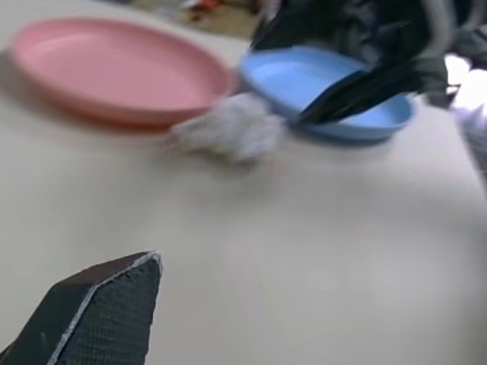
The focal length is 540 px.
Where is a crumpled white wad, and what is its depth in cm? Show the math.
Location: (228, 126)
Endpoints: (212, 107), (245, 164)
Span in the image = √((245 − 212)² + (164 − 107)²) = 66 px
Real span ≈ 5.3 cm
Distance = focal length × real span ÷ span in the image = 540 × 5.3 ÷ 66 = 43.4 cm
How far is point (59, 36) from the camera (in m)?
0.50
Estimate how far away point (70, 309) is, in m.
0.07
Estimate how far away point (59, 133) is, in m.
0.40
